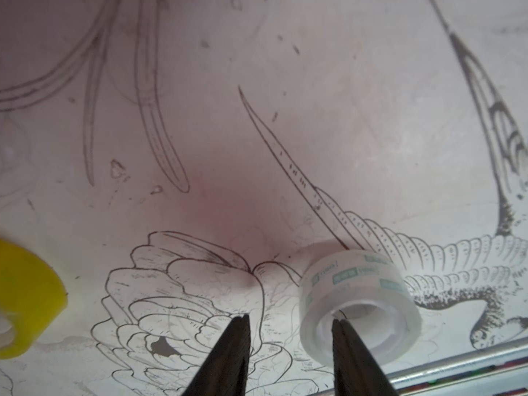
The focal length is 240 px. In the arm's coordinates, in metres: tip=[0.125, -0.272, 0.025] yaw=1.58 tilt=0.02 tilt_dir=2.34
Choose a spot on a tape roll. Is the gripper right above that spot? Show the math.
Tape roll: at (8, 290)
Spot straight below the gripper: (293, 295)
Error right in the image ≈ -0.108 m
Error up in the image ≈ 0.016 m
Image right, in the arm's axes = (cos(yaw), sin(yaw)) = (cos(1.58), sin(1.58)) = (-0.009, 1.000)
Image up, in the arm's axes = (-sin(yaw), cos(yaw)) = (-1.000, -0.009)
Move = error right × image right + error up × image up = -0.108 × (-0.009, 1.000) + 0.016 × (-1.000, -0.009) = (-0.015, -0.108) m
Goal = tip + move = (0.125, -0.272) + (-0.015, -0.108) = (0.110, -0.380) m
Distance to move = √((-0.015)² + (-0.108)²) = 0.109 m
Lined up (within 0.02 m)? 0.109 ≥ 0.02, so no
